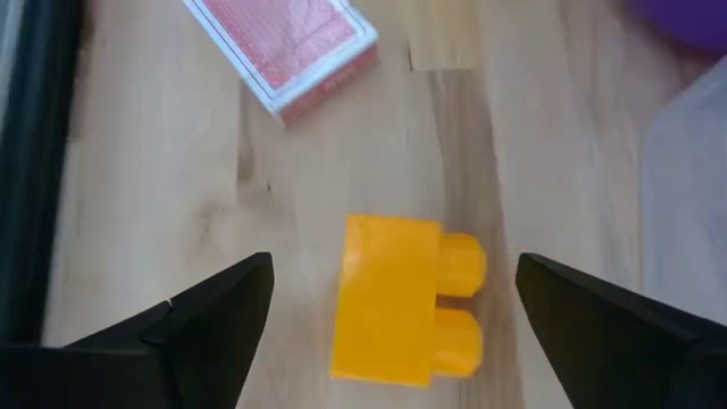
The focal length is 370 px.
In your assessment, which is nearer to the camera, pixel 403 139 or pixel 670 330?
pixel 670 330

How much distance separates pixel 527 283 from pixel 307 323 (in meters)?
0.107

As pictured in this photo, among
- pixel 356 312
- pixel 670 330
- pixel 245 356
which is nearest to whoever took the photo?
pixel 670 330

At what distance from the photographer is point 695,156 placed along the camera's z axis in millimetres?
180

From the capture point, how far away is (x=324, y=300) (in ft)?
0.575

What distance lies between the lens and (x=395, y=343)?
137 mm

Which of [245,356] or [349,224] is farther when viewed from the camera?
[349,224]

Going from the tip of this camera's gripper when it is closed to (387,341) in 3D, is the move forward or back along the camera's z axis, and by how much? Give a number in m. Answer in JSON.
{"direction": "forward", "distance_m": 0.028}

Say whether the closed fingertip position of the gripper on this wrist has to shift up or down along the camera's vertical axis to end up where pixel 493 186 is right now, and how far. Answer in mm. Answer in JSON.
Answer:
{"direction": "up", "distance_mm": 30}

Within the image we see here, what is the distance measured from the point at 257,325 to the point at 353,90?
14.1 centimetres

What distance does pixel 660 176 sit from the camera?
7.04 inches

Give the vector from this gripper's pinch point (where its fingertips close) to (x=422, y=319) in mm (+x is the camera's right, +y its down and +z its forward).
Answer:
(11, 23, 29)

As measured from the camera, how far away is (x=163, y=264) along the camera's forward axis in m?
0.182

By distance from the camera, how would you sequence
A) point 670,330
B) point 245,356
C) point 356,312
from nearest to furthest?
point 670,330 < point 245,356 < point 356,312

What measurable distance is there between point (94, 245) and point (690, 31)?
0.312m

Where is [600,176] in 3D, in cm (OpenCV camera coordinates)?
(11.6, -1.6, 18.1)

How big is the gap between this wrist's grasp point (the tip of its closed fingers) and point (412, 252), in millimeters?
35

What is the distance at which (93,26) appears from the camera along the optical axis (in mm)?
213

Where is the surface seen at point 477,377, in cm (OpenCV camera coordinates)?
(5.0, 7.6, 16.5)

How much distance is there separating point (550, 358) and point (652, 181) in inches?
5.42

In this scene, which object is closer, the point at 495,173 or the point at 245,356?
the point at 245,356

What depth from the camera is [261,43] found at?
185mm

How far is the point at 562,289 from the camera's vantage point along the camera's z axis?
8.5cm

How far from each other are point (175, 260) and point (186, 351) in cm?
13.4

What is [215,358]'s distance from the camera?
0.074m

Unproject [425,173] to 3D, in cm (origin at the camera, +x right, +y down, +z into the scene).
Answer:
(3.0, -1.8, 18.6)

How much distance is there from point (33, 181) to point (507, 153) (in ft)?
0.790
